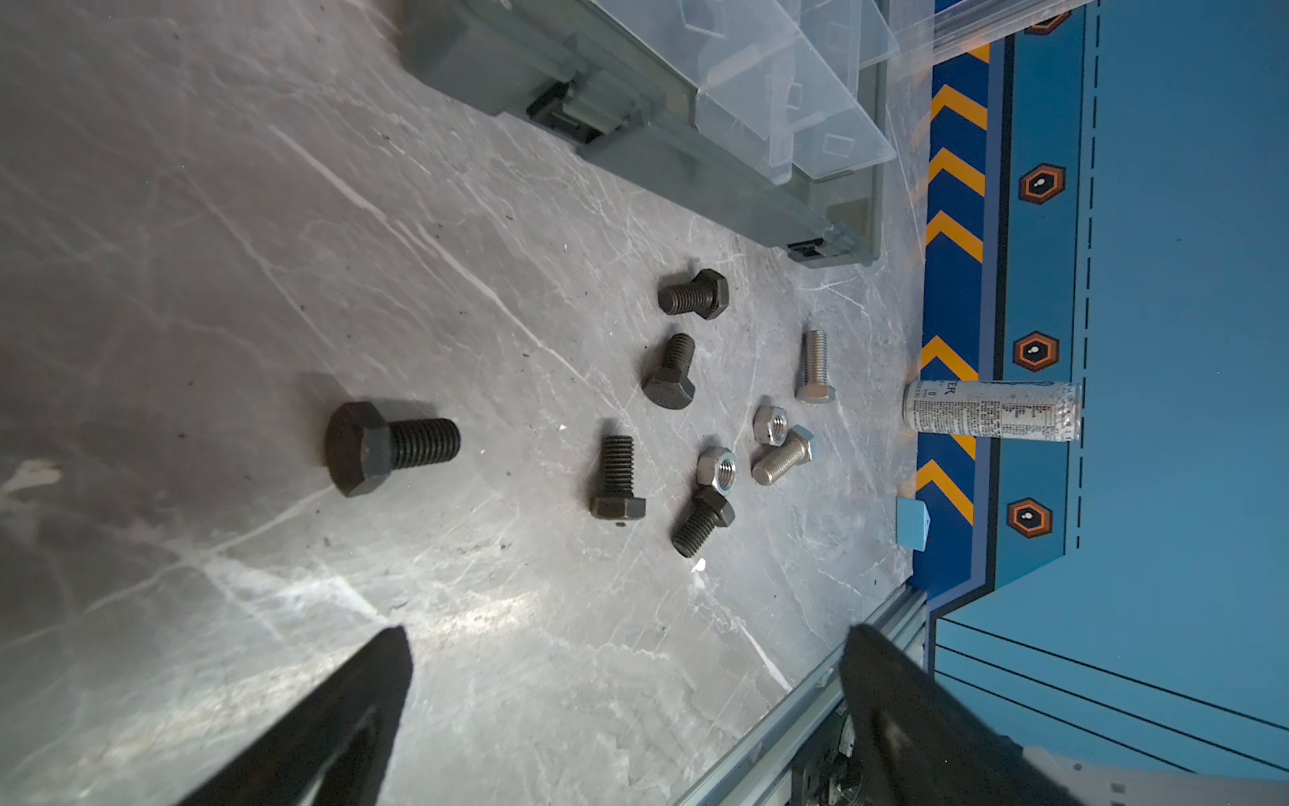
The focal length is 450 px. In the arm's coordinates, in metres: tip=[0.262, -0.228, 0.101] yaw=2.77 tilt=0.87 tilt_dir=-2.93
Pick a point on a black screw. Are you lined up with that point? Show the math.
Black screw: at (369, 446)
Spot straight below the gripper: (442, 547)
Error right in the picture ~ -0.028 m
Error up in the picture ~ 0.039 m
Picture right, in the arm's axes = (cos(yaw), sin(yaw)) = (cos(2.77), sin(2.77)) = (-0.932, 0.363)
Picture up, in the arm's axes = (-sin(yaw), cos(yaw)) = (-0.363, -0.932)
Move = error right * picture right + error up * picture up = -0.028 * (-0.932, 0.363) + 0.039 * (-0.363, -0.932) = (0.012, -0.047) m
New position = tip + move = (0.262, -0.228) + (0.012, -0.047) = (0.274, -0.275) m
Distance to move = sqrt(0.012**2 + (-0.047)**2) = 0.049 m
Lined up (within 0.02 m)? 0.049 >= 0.02, so no
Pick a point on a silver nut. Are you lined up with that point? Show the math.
Silver nut: at (718, 468)
Spot straight below the gripper: (442, 547)
Error right in the picture ~ 0.147 m
Error up in the picture ~ 0.008 m
Picture right, in the arm's axes = (cos(yaw), sin(yaw)) = (cos(2.77), sin(2.77)) = (-0.932, 0.363)
Picture up, in the arm's axes = (-sin(yaw), cos(yaw)) = (-0.363, -0.932)
Move = error right * picture right + error up * picture up = 0.147 * (-0.932, 0.363) + 0.008 * (-0.363, -0.932) = (-0.140, 0.046) m
New position = tip + move = (0.262, -0.228) + (-0.140, 0.046) = (0.122, -0.182) m
Distance to move = sqrt((-0.140)**2 + 0.046**2) = 0.147 m
Lined up (within 0.02 m)? 0.147 >= 0.02, so no
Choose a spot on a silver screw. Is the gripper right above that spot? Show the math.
Silver screw: at (794, 455)
Spot straight below the gripper: (442, 547)
Error right in the picture ~ 0.227 m
Error up in the picture ~ 0.007 m
Picture right, in the arm's axes = (cos(yaw), sin(yaw)) = (cos(2.77), sin(2.77)) = (-0.932, 0.363)
Picture up, in the arm's axes = (-sin(yaw), cos(yaw)) = (-0.363, -0.932)
Move = error right * picture right + error up * picture up = 0.227 * (-0.932, 0.363) + 0.007 * (-0.363, -0.932) = (-0.214, 0.076) m
New position = tip + move = (0.262, -0.228) + (-0.214, 0.076) = (0.048, -0.152) m
Distance to move = sqrt((-0.214)**2 + 0.076**2) = 0.227 m
Lined up (within 0.02 m)? 0.227 >= 0.02, so no
